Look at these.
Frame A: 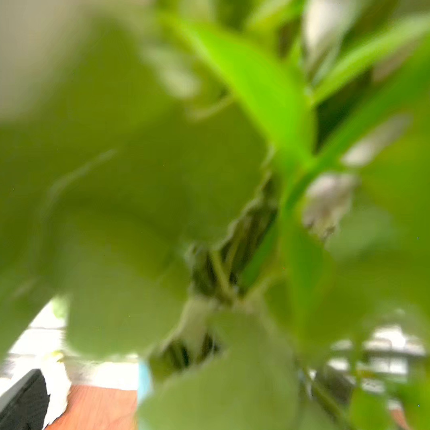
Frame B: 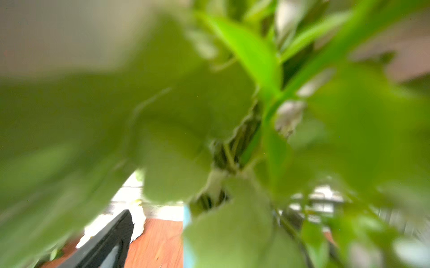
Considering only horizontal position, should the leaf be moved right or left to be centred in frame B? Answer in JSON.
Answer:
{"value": "left"}
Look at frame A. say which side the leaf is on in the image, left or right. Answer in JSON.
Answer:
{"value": "right"}
